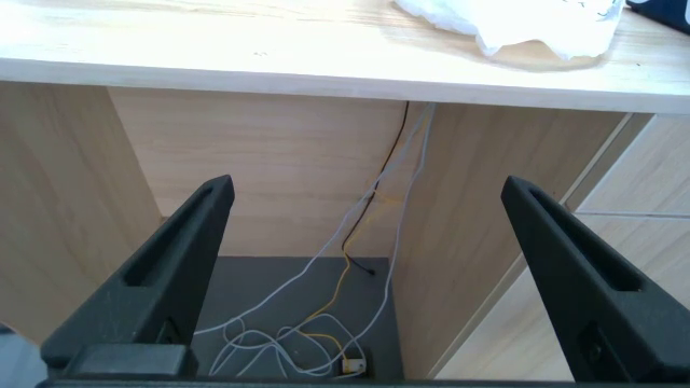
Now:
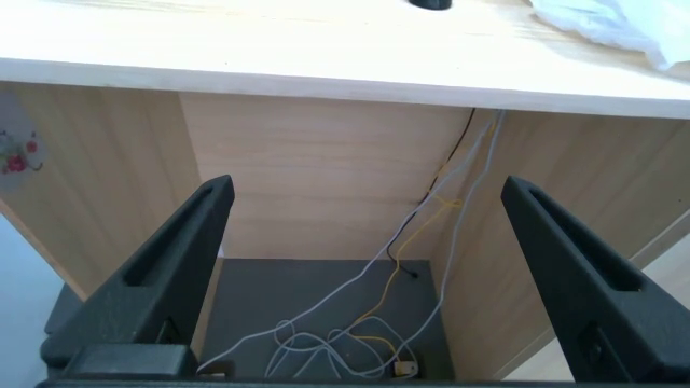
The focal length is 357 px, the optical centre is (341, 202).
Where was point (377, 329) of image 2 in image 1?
[328, 326]
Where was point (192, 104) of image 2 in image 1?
[126, 99]
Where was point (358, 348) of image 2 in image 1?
[307, 346]
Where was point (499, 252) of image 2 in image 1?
[434, 249]
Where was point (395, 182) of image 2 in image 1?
[340, 178]
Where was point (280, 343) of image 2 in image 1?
[228, 340]
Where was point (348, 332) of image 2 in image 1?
[298, 329]
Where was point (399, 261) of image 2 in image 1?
[356, 259]
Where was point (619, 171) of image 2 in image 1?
[514, 164]
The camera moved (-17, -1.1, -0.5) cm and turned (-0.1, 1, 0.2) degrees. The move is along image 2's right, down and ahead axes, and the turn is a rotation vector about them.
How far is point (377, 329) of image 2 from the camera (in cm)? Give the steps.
In image 1: (328, 326)
Lens distortion: small
With the camera's turn undone = (328, 326) rotated by (0.1, -1, -0.2) degrees = (322, 325)
Parallax in x = 322 − 377 = -55 px
Pixels from centre = 322 − 341 = -19 px
Depth = (focal length × move right − pixels from centre × move ahead) / parallax = (357 × (-17) − (-19) × (-0.5)) / (-55) = (-6069 − 9.5) / (-55) = -6078.5 / (-55) = 110.5 cm
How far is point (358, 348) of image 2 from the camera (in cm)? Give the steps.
In image 1: (307, 346)
Lens distortion: small
With the camera's turn undone = (307, 346) rotated by (0.1, -1, -0.2) degrees = (301, 346)
Parallax in x = 301 − 358 = -57 px
Pixels from centre = 301 − 341 = -40 px
Depth = (focal length × move right − pixels from centre × move ahead) / parallax = (357 × (-17) − (-40) × (-0.5)) / (-57) = (-6069 − 20) / (-57) = -6089 / (-57) = 106.8 cm
